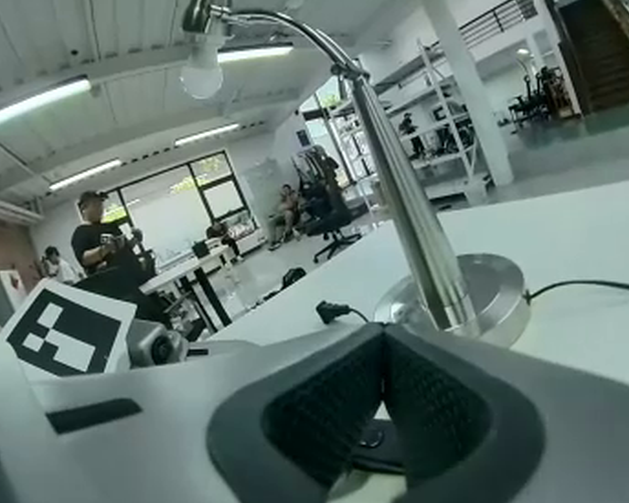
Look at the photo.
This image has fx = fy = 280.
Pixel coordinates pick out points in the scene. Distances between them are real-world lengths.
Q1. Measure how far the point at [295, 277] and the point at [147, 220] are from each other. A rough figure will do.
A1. about 13 feet

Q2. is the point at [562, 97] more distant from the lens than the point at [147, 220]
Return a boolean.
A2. false

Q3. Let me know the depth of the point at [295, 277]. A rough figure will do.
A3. about 8 feet

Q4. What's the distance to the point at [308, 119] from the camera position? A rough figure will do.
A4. about 16 feet

